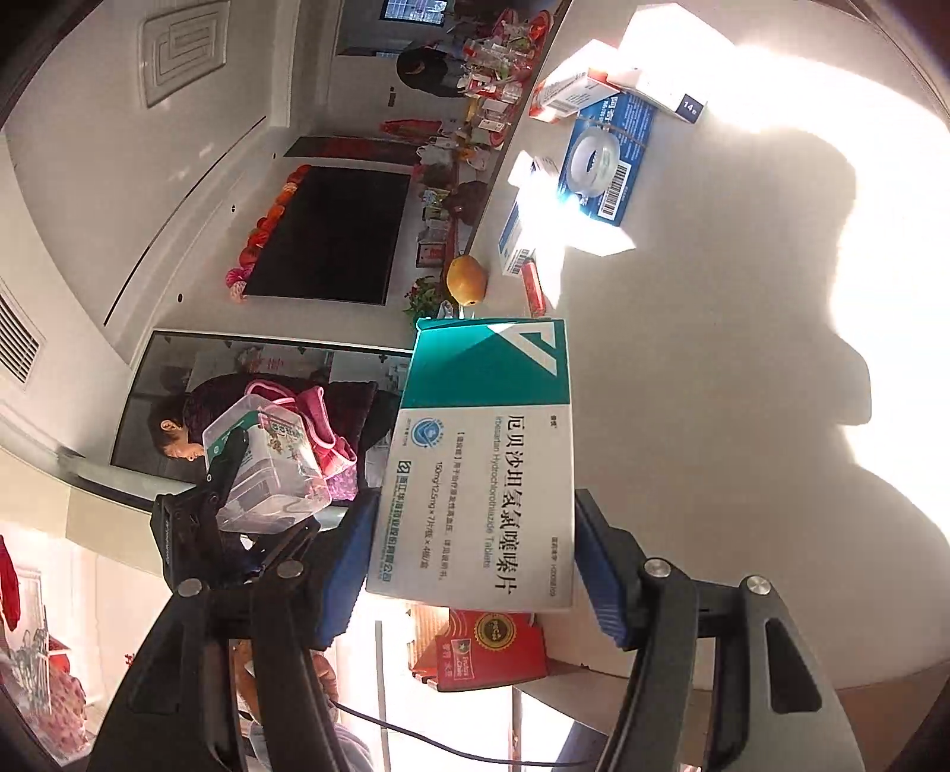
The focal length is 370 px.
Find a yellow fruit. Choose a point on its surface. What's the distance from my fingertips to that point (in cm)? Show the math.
Where the fingertips would meet: at (476, 498), depth ≈ 12.9 cm
Yellow fruit: at (466, 279), depth ≈ 50.5 cm
Ahead = object depth - fingertip depth = 50.5 - 12.9 = 37.6 cm
Right of the fingertips ≈ -1.1 cm
Down from the fingertips ≈ -20.5 cm
Distance = √(ahead² + right² + down²) = √(37.6² + (-1.1)² + (-20.5)²) = 42.8 cm
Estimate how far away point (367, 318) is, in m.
2.341
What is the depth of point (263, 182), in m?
2.732
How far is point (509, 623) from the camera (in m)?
0.277
